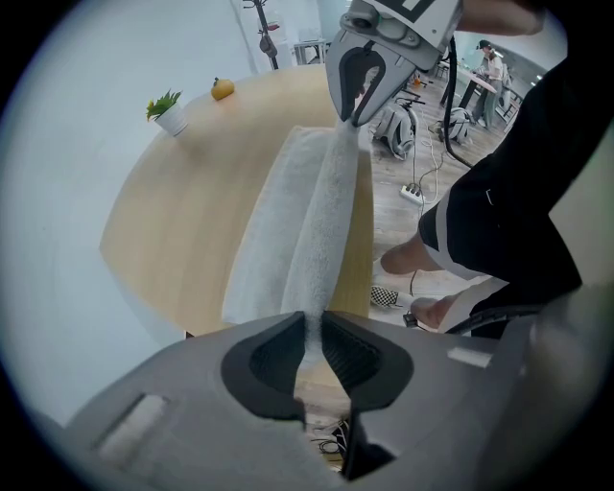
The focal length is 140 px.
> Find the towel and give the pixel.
(287, 216)
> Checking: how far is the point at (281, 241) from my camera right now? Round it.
Along the camera's viewing axis, the point at (281, 241) is 0.15 m out.
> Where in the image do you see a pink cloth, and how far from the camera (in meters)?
I can't find the pink cloth in this picture.
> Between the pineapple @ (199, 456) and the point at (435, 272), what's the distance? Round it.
I can't see the pineapple here.
